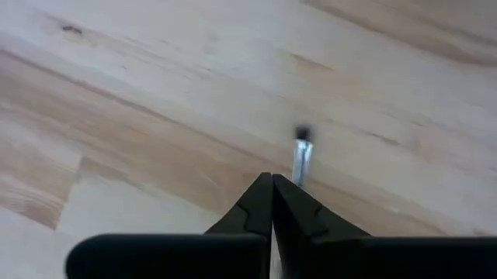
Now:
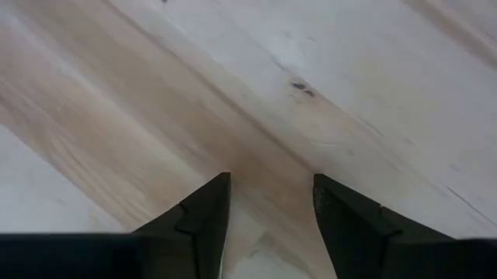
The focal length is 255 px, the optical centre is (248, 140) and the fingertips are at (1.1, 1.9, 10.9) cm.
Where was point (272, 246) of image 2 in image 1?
[92, 168]
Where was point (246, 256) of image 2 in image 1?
[74, 181]
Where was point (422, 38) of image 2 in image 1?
out of view
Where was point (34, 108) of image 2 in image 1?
out of view
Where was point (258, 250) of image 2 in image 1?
[82, 173]
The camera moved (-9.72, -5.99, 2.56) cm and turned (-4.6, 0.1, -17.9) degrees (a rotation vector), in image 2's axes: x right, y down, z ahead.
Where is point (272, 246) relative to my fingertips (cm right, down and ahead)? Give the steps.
Same point in image 1: (92, 168)
Lens distortion: small
Without the rotation = (92, 168) rotated by (4.6, -0.1, 17.9) degrees = (93, 98)
Disparity in x = 93 - 272 = -179 px
Pixels from centre = 93 - 248 = -155 px
Depth = (focal length * move right - pixels from centre * move ahead) / disparity = (255 * (-9.72) - (-155) * 2.56) / (-179) = (-2478.6 - (-396.8)) / (-179) = -2081.8 / (-179) = 11.6 cm
Right of the camera = (x - centre x) * depth / focal length = (272 - 248) * 11.6 / 255 = 1.1 cm
Down from the camera = (y - centre y) * depth / focal length = (246 - 140) * 11.6 / 255 = 4.8 cm
Offset = (right, down, depth) - fingertips = (1.1, 4.8, 11.6) - (1.1, 1.9, 10.9) = (0.0, 2.9, 0.7) cm
Between the fingers? no
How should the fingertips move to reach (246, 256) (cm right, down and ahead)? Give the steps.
Same point in image 1: (74, 181)
Lens distortion: small
Without the rotation = (74, 181) rotated by (4.6, -0.1, 17.9) degrees = (73, 105)
Disparity in x = 73 - 246 = -173 px
Pixels from centre = 73 - 248 = -175 px
Depth = (focal length * move right - pixels from centre * move ahead) / disparity = (255 * (-9.72) - (-175) * 2.56) / (-173) = (-2478.6 - (-448)) / (-173) = -2030.6 / (-173) = 11.7 cm
Right of the camera = (x - centre x) * depth / focal length = (246 - 248) * 11.7 / 255 = -0.1 cm
Down from the camera = (y - centre y) * depth / focal length = (256 - 140) * 11.7 / 255 = 5.3 cm
Offset = (right, down, depth) - fingertips = (-0.1, 5.3, 11.7) - (1.1, 1.9, 10.9) = (-1.2, 3.4, 0.8) cm
Between the fingers? no
